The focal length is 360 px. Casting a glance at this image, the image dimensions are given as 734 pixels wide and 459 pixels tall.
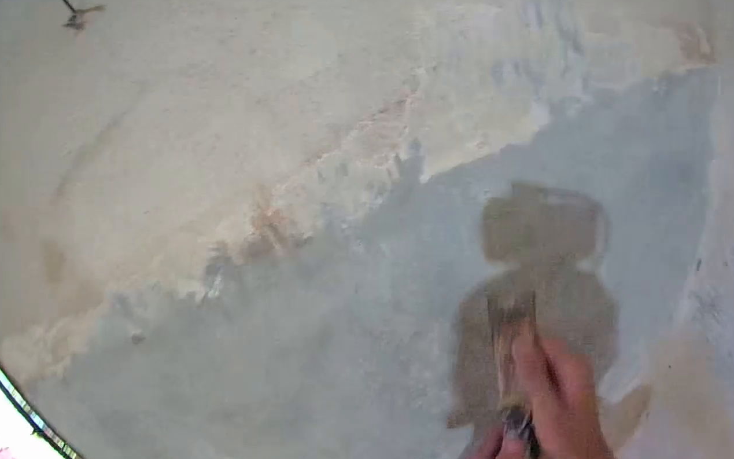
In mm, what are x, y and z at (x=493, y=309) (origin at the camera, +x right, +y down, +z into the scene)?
(97, 61, 257)

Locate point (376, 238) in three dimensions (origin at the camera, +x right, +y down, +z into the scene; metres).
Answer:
(0.007, 0.006, 0.268)

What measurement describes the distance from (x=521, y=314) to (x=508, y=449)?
11.2 centimetres

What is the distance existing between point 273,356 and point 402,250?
13.9 centimetres

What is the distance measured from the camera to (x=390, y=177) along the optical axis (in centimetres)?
25.4

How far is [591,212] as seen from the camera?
0.32 meters

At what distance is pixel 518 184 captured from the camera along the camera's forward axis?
0.921 feet

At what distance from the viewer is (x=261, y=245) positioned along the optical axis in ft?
0.80

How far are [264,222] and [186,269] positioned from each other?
71 millimetres

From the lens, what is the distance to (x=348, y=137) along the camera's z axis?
0.24 m

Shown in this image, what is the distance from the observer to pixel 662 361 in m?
0.49

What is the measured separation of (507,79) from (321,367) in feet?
0.93

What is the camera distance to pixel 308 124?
0.736ft

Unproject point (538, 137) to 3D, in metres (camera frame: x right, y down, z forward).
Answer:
(0.141, -0.082, 0.269)

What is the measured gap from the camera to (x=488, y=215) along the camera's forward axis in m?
0.28

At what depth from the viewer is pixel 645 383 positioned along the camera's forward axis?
0.51 meters
